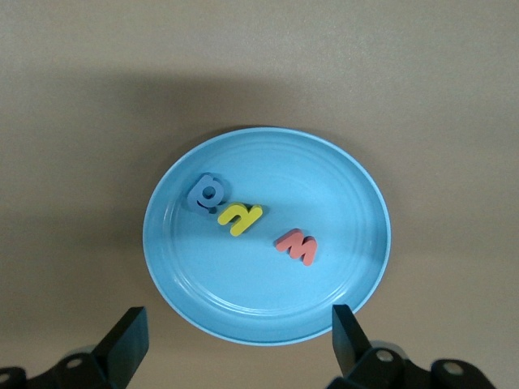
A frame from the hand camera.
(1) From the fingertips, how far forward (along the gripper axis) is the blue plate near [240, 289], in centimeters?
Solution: 11.8 centimeters
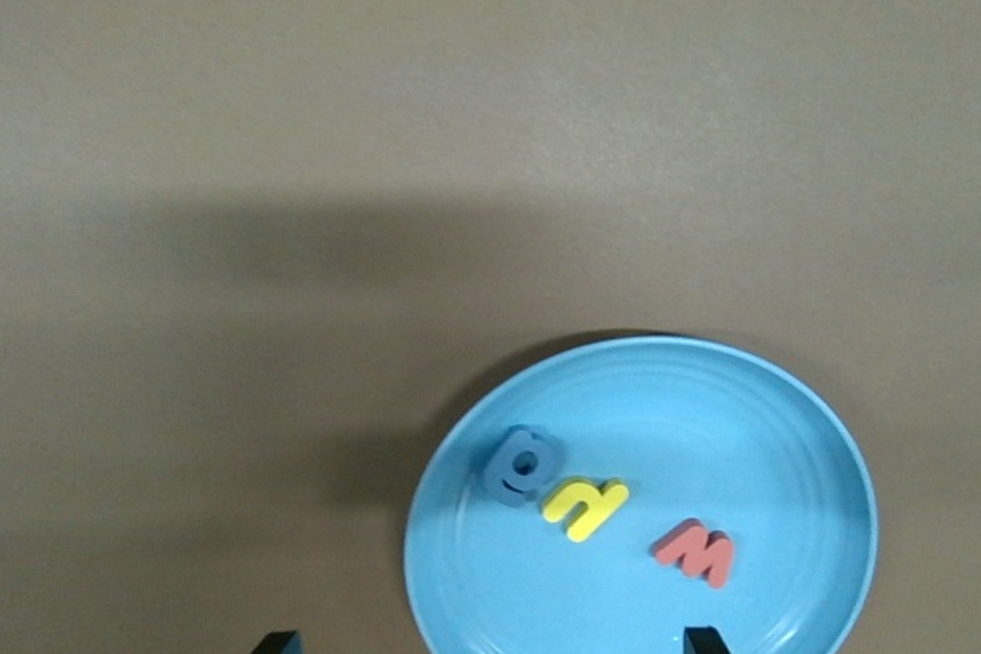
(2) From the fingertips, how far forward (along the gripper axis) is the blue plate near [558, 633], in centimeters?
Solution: 12.8 centimeters
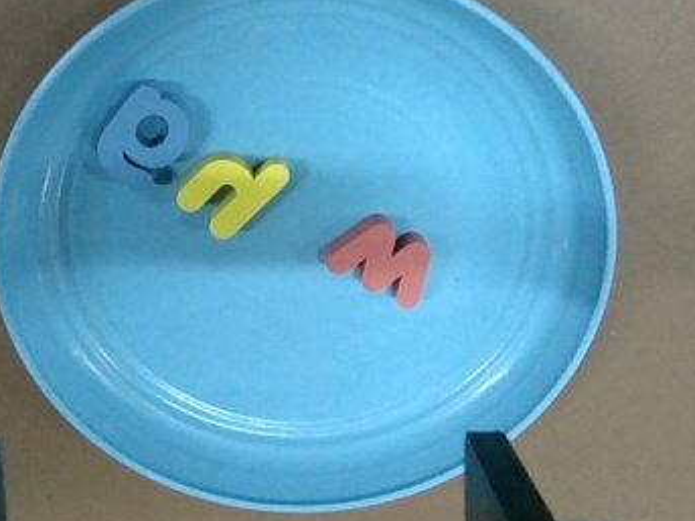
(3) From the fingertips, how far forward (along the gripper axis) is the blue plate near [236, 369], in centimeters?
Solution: 11.7 centimeters
